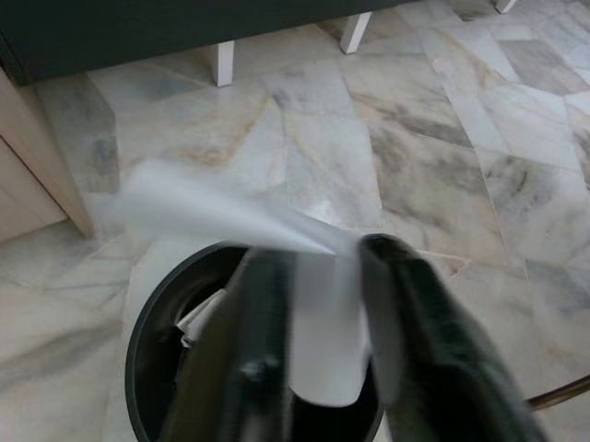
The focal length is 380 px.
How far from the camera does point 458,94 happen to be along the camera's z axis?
1.030 m

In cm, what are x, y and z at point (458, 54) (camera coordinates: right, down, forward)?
(48.1, -48.1, 110.3)

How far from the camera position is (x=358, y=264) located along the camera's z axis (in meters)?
0.089

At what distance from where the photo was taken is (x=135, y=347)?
1.256ft

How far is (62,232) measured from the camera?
66.9 cm

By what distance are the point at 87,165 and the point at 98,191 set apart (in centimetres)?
6.5

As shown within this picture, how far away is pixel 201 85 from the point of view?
0.872 metres

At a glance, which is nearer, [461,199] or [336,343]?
[336,343]

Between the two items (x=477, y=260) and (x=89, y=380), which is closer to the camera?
(x=89, y=380)

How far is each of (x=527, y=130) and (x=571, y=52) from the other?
453 millimetres

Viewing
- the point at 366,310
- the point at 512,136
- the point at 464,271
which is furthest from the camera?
the point at 512,136

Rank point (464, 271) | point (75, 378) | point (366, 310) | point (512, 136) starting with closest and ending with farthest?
point (366, 310), point (75, 378), point (464, 271), point (512, 136)

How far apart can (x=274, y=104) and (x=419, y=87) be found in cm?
41.3

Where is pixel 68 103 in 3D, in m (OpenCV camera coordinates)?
(-0.485, -0.241, 0.794)

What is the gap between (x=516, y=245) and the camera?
2.847ft

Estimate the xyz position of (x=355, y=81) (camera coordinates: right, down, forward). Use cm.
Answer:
(15.2, -35.1, 96.8)

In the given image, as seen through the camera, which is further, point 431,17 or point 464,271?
point 431,17

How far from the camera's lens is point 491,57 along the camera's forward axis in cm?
112.9

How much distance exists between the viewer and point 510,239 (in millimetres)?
871

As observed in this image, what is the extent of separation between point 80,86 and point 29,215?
0.407 m

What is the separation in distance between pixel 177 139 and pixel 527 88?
1.013 meters

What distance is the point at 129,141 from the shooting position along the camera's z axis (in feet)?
2.576

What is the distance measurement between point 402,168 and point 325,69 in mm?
326
